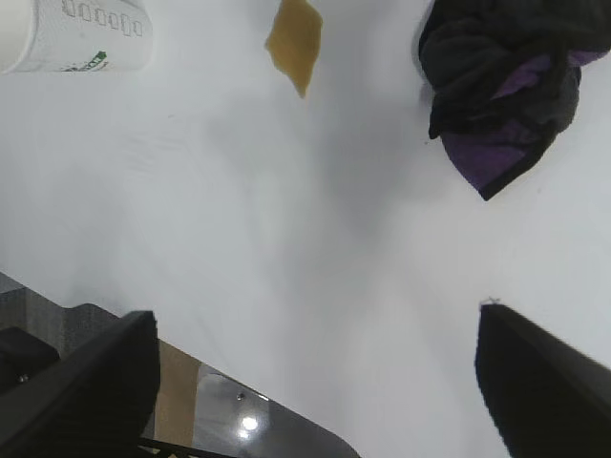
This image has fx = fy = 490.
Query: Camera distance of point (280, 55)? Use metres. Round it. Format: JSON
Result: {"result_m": 0.37}
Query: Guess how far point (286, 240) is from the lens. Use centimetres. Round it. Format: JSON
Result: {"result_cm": 38}
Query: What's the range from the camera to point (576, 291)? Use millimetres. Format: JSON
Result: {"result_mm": 287}
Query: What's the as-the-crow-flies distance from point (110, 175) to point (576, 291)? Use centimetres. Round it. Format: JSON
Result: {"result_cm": 40}
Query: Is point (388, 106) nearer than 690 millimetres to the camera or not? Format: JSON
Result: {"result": true}
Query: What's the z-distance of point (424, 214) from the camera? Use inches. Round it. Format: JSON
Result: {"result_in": 13}
